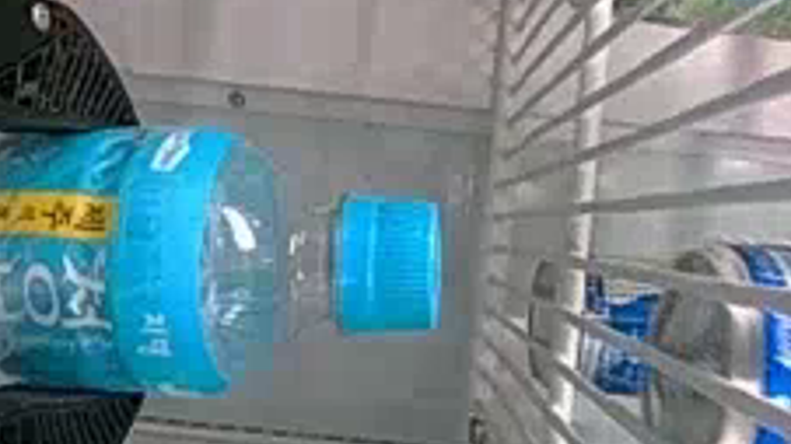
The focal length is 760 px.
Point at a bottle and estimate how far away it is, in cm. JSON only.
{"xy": [96, 260], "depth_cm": 14.9}
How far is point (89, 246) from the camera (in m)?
0.149
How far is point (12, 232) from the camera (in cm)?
15.1
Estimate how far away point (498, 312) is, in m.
0.399
